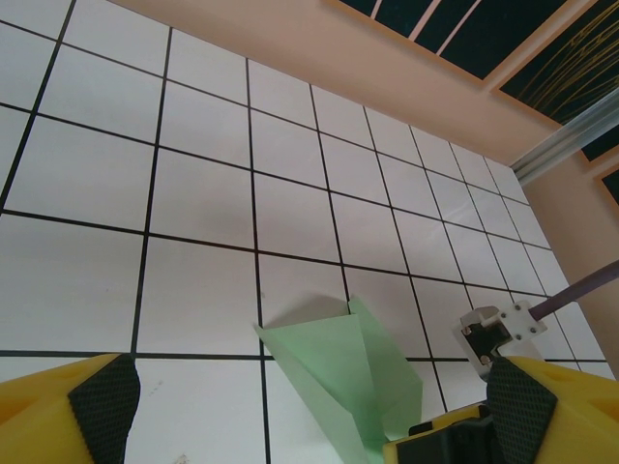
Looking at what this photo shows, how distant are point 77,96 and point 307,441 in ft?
1.20

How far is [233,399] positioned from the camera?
287 mm

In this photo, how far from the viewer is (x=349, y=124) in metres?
0.56

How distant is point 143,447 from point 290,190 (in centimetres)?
27.7

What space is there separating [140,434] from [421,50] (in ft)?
1.92

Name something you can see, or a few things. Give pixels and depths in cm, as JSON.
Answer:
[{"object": "plane", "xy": [343, 371], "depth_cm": 34.6}]

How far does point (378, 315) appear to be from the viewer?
0.40 m

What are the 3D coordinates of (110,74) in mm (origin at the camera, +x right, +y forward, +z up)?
(-199, 383, 161)

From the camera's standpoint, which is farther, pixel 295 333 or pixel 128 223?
pixel 295 333

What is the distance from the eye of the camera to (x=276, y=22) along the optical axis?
0.50 meters

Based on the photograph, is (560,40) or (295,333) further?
(560,40)

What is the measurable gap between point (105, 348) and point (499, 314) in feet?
0.85

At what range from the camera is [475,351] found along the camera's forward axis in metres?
0.23

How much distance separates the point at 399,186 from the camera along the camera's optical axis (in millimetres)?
548

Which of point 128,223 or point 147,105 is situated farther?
point 147,105

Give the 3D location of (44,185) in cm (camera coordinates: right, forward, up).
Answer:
(-20.5, 29.6, 3.8)

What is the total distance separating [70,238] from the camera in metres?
0.28

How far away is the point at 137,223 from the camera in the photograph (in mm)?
318
